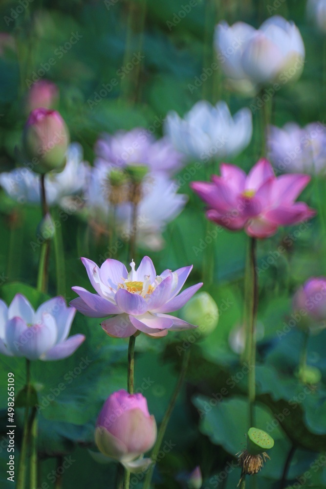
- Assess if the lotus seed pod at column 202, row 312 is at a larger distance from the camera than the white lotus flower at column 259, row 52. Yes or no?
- no
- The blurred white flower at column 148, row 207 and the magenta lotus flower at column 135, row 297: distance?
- 70 centimeters
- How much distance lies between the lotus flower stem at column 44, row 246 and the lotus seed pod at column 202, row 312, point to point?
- 31 centimeters
